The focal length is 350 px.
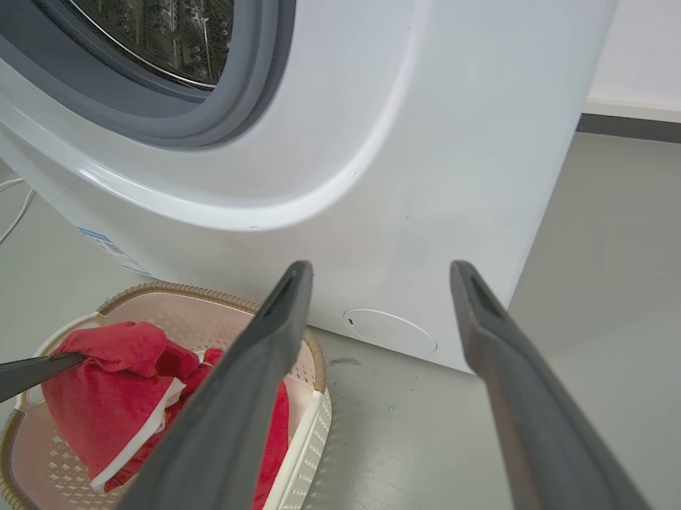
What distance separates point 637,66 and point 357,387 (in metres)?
0.738

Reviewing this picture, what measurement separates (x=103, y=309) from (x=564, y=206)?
719mm

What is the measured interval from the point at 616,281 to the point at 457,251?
0.418 meters

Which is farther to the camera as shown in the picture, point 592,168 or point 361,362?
point 592,168

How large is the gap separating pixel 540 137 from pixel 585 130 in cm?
70.8

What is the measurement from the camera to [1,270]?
0.770 m

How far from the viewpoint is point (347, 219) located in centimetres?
26.3

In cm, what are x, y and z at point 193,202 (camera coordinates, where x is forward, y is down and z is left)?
(37.6, -5.5, 15.1)

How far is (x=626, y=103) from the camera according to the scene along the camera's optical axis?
608mm

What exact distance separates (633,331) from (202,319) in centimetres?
58.2

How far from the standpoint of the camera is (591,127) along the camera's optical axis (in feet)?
2.209

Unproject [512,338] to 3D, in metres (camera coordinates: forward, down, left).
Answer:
(0.077, 0.020, -0.040)

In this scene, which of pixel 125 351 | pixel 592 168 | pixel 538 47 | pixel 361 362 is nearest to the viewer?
pixel 538 47

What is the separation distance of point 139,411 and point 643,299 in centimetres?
64.2

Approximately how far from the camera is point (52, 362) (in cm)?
30.8

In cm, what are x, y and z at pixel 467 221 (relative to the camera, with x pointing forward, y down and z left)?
(21.4, -2.2, -8.1)

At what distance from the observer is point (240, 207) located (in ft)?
1.135

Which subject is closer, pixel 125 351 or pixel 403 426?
pixel 125 351

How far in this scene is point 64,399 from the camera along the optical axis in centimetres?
32.7

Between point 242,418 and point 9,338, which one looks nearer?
point 242,418

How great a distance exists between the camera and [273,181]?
0.973ft

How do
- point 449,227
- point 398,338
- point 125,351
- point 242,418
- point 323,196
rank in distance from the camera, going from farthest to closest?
point 398,338 → point 125,351 → point 323,196 → point 449,227 → point 242,418

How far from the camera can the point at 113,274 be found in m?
0.686
